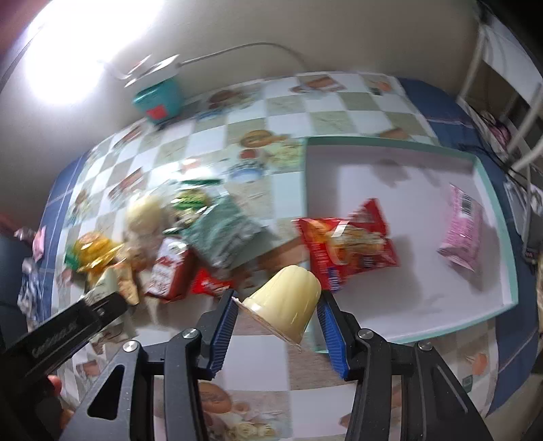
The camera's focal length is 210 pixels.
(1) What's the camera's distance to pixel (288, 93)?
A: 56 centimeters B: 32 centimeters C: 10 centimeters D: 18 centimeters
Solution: B
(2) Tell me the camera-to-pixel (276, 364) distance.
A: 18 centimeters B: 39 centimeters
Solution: A
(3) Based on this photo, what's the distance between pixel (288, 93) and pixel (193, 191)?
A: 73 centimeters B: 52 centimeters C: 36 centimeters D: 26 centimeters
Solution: D
